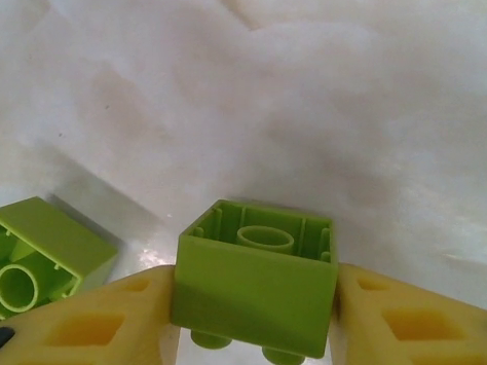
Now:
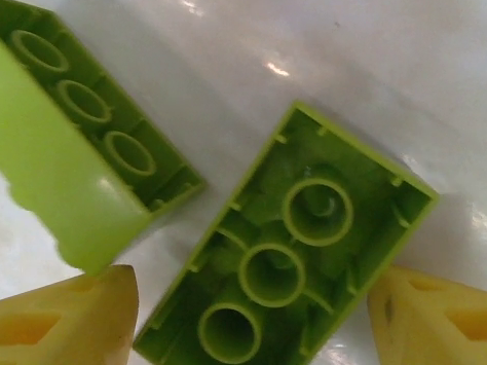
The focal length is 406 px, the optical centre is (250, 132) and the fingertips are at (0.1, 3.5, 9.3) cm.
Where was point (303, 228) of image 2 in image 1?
[10, 296]
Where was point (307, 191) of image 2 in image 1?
[10, 273]
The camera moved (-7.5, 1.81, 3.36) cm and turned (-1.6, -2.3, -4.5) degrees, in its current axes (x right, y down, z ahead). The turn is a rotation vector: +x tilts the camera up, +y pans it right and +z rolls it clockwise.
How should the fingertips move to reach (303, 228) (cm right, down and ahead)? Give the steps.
In image 1: (10, 296)
Lens distortion: small
Corrected for the turn = (10, 296) rotated by (1.6, 2.3, 4.5) degrees = (23, 261)
Parallax in x = 23 - 303 = -280 px
Pixels from centre = 23 - 250 = -227 px
Depth = (focal length * move right - pixels from centre * move ahead) / parallax = (406 * (-7.5) - (-227) * 3.36) / (-280) = (-3045 - (-762.72)) / (-280) = -2282.28 / (-280) = 8.2 cm
Right of the camera = (x - centre x) * depth / focal length = (303 - 250) * 8.2 / 406 = 1.1 cm
Down from the camera = (y - centre y) * depth / focal length = (228 - 132) * 8.2 / 406 = 1.9 cm
From the fingertips = (right, down, depth) - fingertips = (1.1, 1.9, 8.2) - (0.1, 3.5, 9.3) = (1.0, -1.6, -1.1) cm
Would closing now pinch that exact spot? no
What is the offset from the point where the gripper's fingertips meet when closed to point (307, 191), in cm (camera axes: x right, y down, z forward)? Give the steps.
In image 1: (10, 273)
Lens distortion: small
Corrected for the turn = (10, 273) rotated by (1.6, 2.3, 4.5) degrees = (24, 239)
Parallax in x = 24 - 307 = -283 px
Pixels from centre = 24 - 250 = -226 px
Depth = (focal length * move right - pixels from centre * move ahead) / parallax = (406 * (-7.5) - (-226) * 3.36) / (-283) = (-3045 - (-759.36)) / (-283) = -2285.64 / (-283) = 8.1 cm
Right of the camera = (x - centre x) * depth / focal length = (307 - 250) * 8.1 / 406 = 1.1 cm
Down from the camera = (y - centre y) * depth / focal length = (191 - 132) * 8.1 / 406 = 1.2 cm
From the fingertips = (right, down, depth) - fingertips = (1.1, 1.2, 8.1) - (0.1, 3.5, 9.3) = (1.0, -2.3, -1.2) cm
Would closing now pinch that exact spot? no
